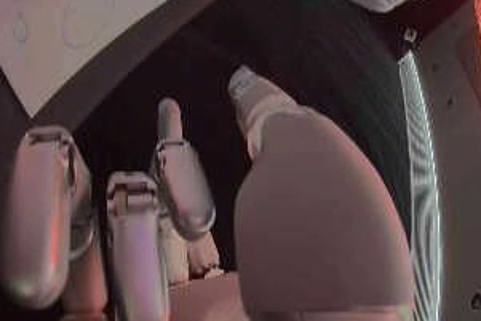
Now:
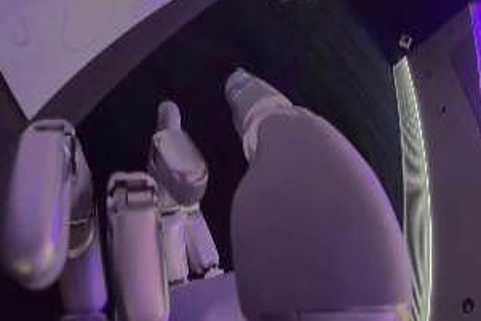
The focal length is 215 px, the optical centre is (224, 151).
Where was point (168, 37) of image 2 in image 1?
[170, 35]
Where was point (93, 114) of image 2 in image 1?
[94, 114]
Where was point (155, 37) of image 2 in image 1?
[157, 35]
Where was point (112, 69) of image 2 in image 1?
[114, 67]
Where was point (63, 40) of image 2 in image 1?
[62, 37]
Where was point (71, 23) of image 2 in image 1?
[70, 19]
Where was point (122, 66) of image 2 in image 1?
[124, 64]
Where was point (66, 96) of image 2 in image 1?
[67, 95]
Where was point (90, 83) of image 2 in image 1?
[92, 82]
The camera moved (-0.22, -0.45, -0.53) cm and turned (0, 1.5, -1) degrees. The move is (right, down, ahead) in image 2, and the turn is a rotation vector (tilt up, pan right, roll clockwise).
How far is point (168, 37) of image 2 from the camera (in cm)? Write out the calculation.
In image 1: (170, 35)
Lens distortion: too large to triangulate
Depth ≈ 41.9 cm
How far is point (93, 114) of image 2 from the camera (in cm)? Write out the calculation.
In image 1: (94, 114)
Lens distortion: too large to triangulate
Depth ≈ 30.6 cm
